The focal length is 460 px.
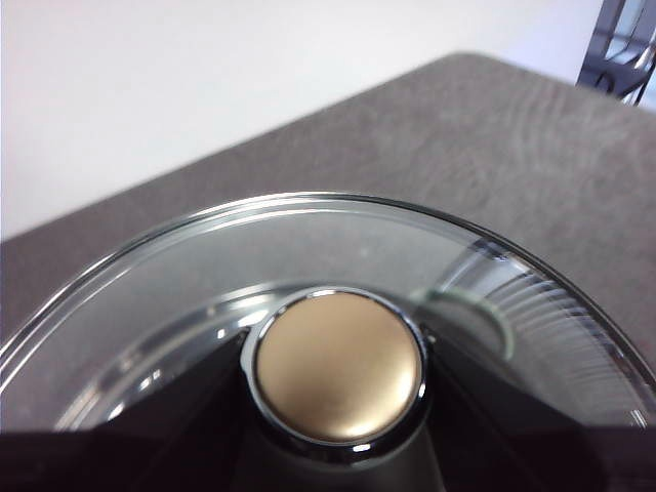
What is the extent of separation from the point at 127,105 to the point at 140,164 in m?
0.080

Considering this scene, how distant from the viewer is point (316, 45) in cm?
69.6

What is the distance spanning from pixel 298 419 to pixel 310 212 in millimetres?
113

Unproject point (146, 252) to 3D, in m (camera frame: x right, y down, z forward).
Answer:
(-0.072, 0.002, 0.176)

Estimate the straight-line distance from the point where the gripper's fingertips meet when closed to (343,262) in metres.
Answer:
0.055

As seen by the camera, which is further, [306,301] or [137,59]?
[137,59]

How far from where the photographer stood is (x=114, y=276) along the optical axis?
169mm

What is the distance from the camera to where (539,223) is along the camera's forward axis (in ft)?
1.773

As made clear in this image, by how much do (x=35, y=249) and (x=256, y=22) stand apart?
0.387m

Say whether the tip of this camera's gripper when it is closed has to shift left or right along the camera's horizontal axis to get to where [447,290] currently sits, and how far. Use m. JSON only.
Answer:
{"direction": "right", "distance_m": 0.042}

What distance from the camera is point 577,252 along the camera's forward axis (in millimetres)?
504

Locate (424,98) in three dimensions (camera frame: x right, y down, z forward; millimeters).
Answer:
(150, -248, 784)

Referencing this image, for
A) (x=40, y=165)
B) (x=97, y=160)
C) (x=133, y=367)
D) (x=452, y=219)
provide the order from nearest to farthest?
(x=133, y=367) → (x=452, y=219) → (x=40, y=165) → (x=97, y=160)

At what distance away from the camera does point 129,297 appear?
0.549ft

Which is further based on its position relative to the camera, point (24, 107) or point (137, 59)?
point (137, 59)

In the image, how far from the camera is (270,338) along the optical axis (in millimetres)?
102

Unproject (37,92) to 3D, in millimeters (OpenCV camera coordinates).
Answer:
(-306, -158, 480)

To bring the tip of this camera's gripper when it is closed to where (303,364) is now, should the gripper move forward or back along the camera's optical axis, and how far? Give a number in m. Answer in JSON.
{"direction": "back", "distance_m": 0.036}

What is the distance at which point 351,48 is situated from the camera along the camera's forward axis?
747mm

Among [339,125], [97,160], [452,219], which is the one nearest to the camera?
[452,219]

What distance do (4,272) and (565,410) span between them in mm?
556

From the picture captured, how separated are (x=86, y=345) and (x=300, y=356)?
0.096 metres

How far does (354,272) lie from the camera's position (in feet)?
0.597

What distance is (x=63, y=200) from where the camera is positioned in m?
0.556

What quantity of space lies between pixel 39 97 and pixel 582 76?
1.716 m

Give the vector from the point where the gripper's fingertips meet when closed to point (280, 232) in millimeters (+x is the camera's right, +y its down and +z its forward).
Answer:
(-22, -33, 55)

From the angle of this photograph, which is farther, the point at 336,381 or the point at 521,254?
the point at 521,254
